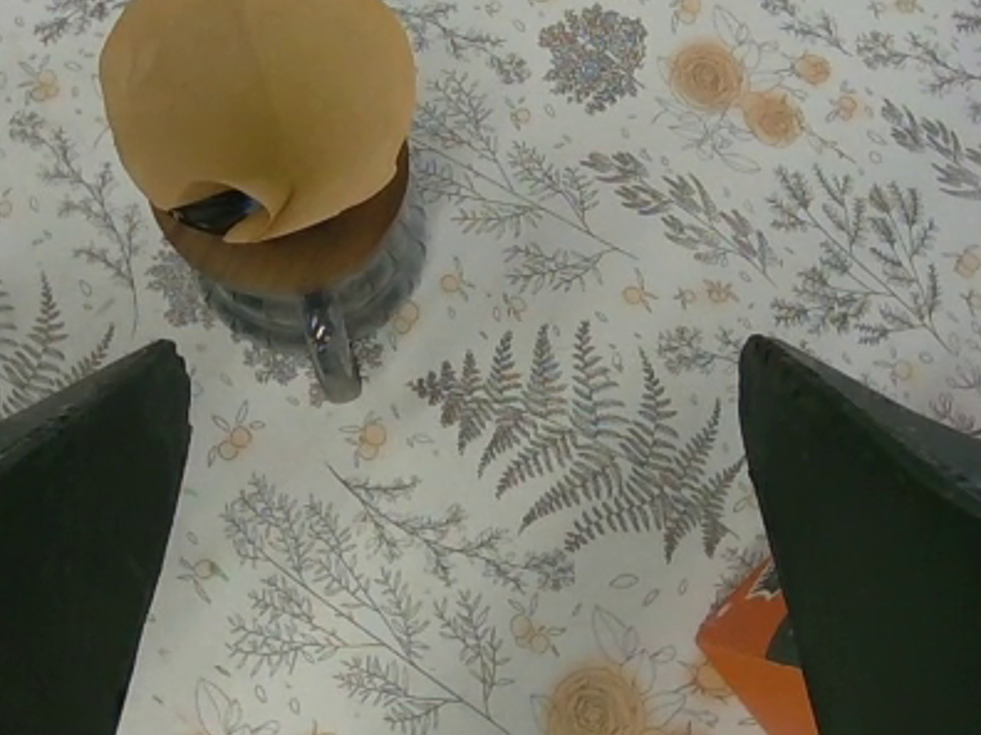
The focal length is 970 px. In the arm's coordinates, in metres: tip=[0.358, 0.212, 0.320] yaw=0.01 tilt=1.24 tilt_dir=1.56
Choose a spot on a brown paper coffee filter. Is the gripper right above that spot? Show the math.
Brown paper coffee filter: pixel (258, 75)
Going straight down, the gripper lands at: (440, 532)
Offset right in the image ~ -0.066 m
Offset up in the image ~ 0.144 m
Image right, in the arm's axes = (cos(yaw), sin(yaw)) = (cos(0.01), sin(0.01)) = (1.000, 0.010)
Image up, in the arm's axes = (-sin(yaw), cos(yaw)) = (-0.010, 1.000)
Move = offset right * image right + offset up * image up = -0.066 * (1.000, 0.010) + 0.144 * (-0.010, 1.000) = (-0.067, 0.143) m
Target = tip + move = (0.358, 0.212) + (-0.067, 0.143) = (0.291, 0.355) m
Length of the move = sqrt((-0.067)**2 + 0.143**2) = 0.158 m
Lined up (within 0.02 m)? 0.158 >= 0.02, so no
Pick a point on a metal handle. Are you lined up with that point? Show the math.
Metal handle: pixel (320, 315)
Going straight down, the gripper lands at: (440, 532)
Offset right in the image ~ -0.046 m
Offset up in the image ~ 0.073 m
Image right, in the arm's axes = (cos(yaw), sin(yaw)) = (cos(0.01), sin(0.01)) = (1.000, 0.010)
Image up, in the arm's axes = (-sin(yaw), cos(yaw)) = (-0.010, 1.000)
Move = offset right * image right + offset up * image up = -0.046 * (1.000, 0.010) + 0.073 * (-0.010, 1.000) = (-0.047, 0.073) m
Target = tip + move = (0.358, 0.212) + (-0.047, 0.073) = (0.311, 0.285) m
Length of the move = sqrt((-0.047)**2 + 0.073**2) = 0.087 m
Lined up (within 0.02 m)? 0.087 >= 0.02, so no
